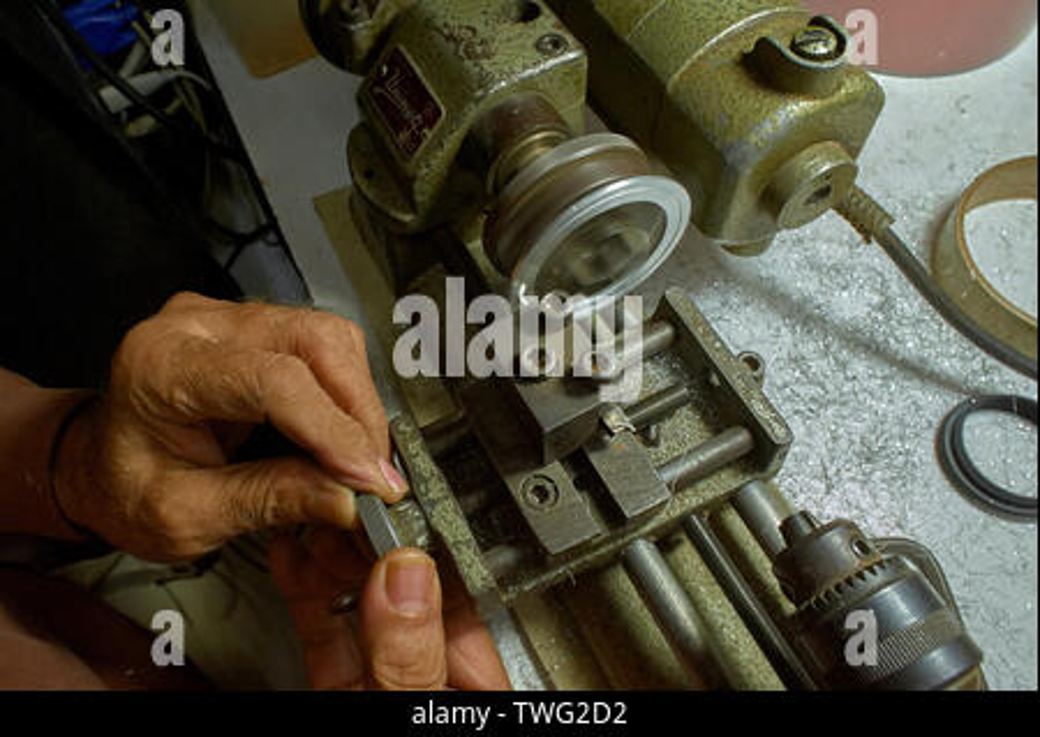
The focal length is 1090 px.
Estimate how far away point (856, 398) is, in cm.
34.7
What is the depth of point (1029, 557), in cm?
32.8
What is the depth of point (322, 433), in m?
0.287
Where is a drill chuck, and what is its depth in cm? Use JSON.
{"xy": [870, 615], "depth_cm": 24.5}
